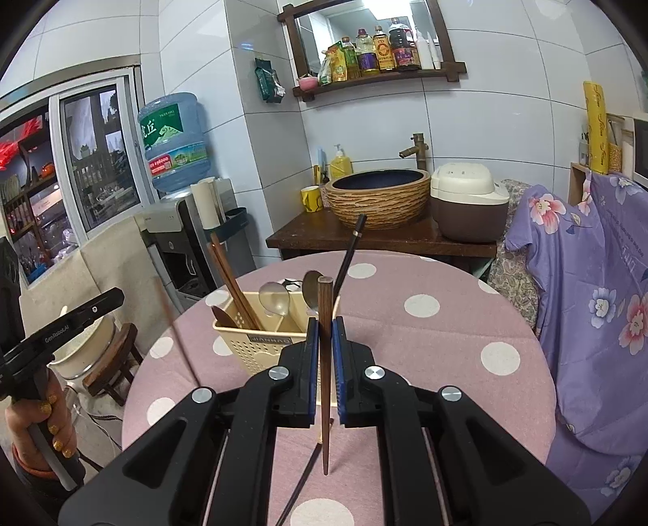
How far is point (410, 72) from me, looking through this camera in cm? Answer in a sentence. The image puts point (410, 72) at a depth of 70.0 cm.
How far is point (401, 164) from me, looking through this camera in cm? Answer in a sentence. The image puts point (401, 164) at a depth of 100.5 cm.
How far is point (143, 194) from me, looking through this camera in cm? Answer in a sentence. The image puts point (143, 194) at a depth of 88.7 cm.
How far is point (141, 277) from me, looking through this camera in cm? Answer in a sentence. The image puts point (141, 277) at a depth of 88.5 cm.
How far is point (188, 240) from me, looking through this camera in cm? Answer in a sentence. The image puts point (188, 240) at a depth of 78.5 cm.
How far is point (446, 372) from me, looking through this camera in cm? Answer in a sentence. The image puts point (446, 372) at a depth of 30.6 cm.
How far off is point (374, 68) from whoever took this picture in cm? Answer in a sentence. The range from the camera to point (374, 68) is 75.2 cm.
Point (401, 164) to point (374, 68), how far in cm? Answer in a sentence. The straight-line distance between point (401, 164) and point (374, 68) is 44.2 cm.
